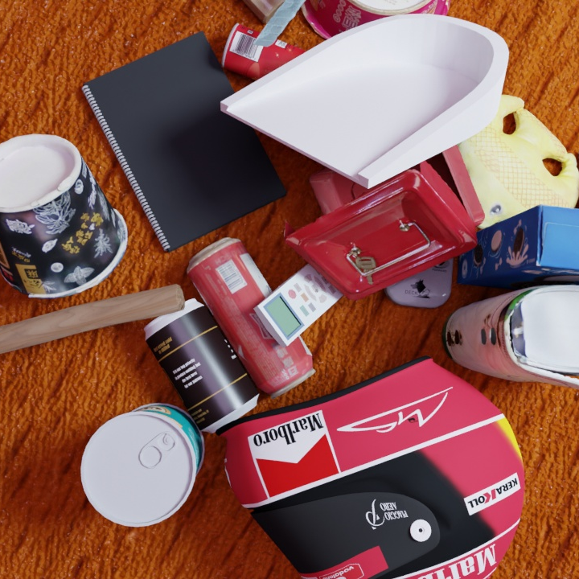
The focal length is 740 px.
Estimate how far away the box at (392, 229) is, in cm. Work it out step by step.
Endpoints: (320, 274), (466, 201)
True span ≈ 16.8 cm
Span in pixels = sqrt((466 - 320)^2 + (274 - 201)^2) = 163 px
Depth = focal length * true span / span in pixels = 740 * 16.8 / 163 = 76.3 cm
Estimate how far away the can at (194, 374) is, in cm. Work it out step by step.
Endpoints: (170, 313), (234, 420)
True span ≈ 13.0 cm
Span in pixels = sqrt((234 - 170)^2 + (420 - 313)^2) = 125 px
Depth = focal length * true span / span in pixels = 740 * 13.0 / 125 = 77.0 cm
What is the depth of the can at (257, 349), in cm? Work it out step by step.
Endpoints: (207, 247), (295, 387)
True span ≈ 17.4 cm
Span in pixels = sqrt((295 - 207)^2 + (387 - 247)^2) = 165 px
Depth = focal length * true span / span in pixels = 740 * 17.4 / 165 = 78.0 cm
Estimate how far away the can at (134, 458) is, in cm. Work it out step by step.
Endpoints: (81, 461), (202, 461)
True span ≈ 11.8 cm
Span in pixels = 202 - 81 = 121 px
Depth = focal length * true span / span in pixels = 740 * 11.8 / 121 = 72.2 cm
